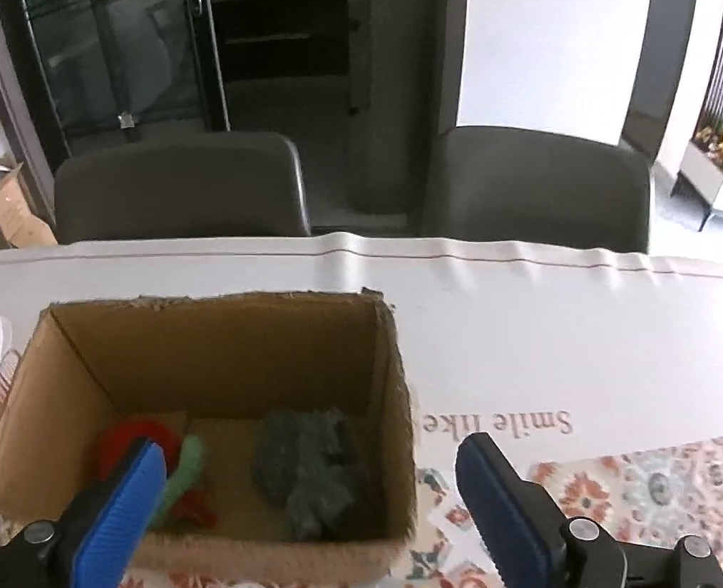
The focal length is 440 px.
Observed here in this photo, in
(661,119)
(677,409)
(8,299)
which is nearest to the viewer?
(677,409)

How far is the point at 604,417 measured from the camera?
1.214ft

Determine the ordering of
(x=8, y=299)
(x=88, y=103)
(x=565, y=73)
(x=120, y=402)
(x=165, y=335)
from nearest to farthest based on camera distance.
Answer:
(x=165, y=335)
(x=120, y=402)
(x=8, y=299)
(x=565, y=73)
(x=88, y=103)

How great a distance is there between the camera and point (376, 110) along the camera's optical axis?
4.821 feet

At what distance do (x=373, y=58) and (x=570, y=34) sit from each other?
25.53 inches

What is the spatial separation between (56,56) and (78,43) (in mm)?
106

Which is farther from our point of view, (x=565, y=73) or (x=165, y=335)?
(x=565, y=73)

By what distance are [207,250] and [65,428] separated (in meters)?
0.31

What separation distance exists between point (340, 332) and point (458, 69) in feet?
3.70

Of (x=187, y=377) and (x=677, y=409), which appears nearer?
(x=187, y=377)

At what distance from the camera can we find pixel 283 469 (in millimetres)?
286

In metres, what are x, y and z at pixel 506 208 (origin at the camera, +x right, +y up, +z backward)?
(0.199, 0.118, -0.570)

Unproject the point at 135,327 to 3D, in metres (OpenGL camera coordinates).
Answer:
(-0.147, -0.021, -0.261)

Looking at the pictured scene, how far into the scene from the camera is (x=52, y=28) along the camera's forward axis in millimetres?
1004

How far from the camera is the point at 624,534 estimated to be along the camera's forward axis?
28.7 cm

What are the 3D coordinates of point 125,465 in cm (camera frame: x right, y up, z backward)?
(-5.7, -4.1, -8.9)

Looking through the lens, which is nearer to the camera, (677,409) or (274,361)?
(274,361)

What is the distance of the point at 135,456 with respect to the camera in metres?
0.09

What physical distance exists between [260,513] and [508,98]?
1.29 metres

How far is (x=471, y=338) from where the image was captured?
1.429 feet

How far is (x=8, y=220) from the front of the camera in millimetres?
1245

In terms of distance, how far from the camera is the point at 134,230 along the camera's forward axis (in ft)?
1.76

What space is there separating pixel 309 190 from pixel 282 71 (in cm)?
148.8
